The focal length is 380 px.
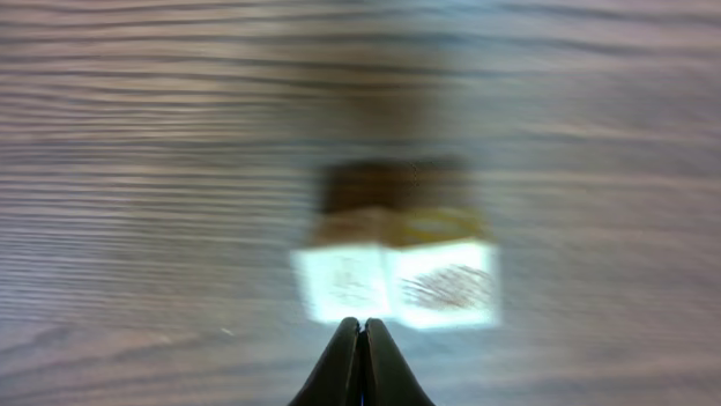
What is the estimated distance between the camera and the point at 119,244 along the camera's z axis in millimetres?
162

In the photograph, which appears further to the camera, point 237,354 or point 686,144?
point 237,354

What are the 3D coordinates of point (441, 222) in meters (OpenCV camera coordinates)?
(0.029, 0.007, 0.131)

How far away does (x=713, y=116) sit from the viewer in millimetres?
122

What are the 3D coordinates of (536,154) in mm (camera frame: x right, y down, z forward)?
(62, -17, 132)

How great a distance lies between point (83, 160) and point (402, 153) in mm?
127

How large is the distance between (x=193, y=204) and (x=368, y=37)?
0.094 metres

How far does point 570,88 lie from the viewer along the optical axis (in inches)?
4.85

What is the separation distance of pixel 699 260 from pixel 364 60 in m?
0.145

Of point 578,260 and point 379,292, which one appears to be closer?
point 379,292

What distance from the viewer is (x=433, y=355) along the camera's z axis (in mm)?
167

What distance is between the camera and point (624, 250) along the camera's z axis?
141 mm

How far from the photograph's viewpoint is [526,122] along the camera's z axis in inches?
5.05

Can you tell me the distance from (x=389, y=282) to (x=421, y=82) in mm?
68

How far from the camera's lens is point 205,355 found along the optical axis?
180mm

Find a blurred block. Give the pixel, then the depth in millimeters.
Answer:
(398,282), 119 millimeters

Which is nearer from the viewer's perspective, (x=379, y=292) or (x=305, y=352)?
(x=379, y=292)

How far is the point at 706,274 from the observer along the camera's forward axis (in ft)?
0.464
